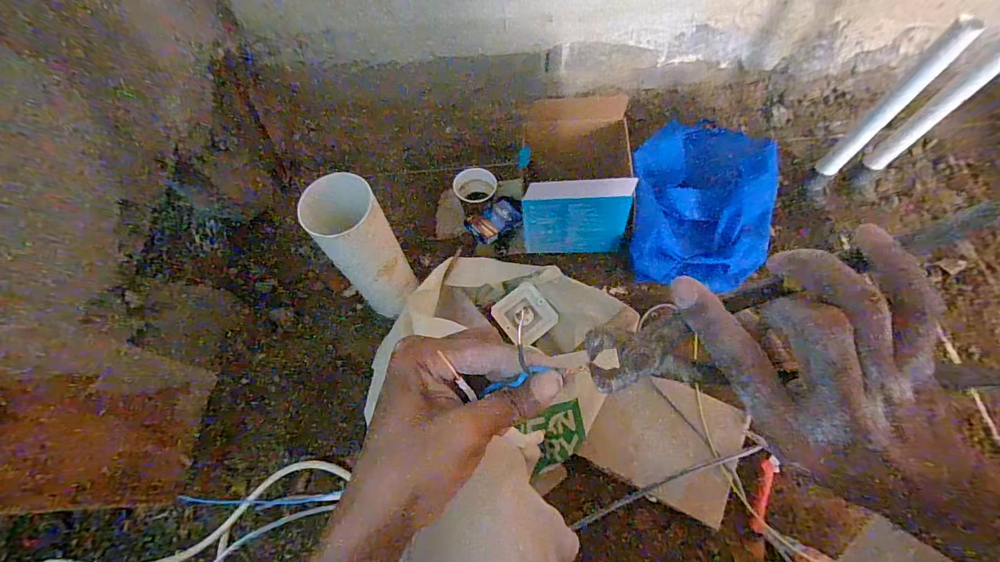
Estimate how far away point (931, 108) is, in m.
0.63
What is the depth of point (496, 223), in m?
0.73
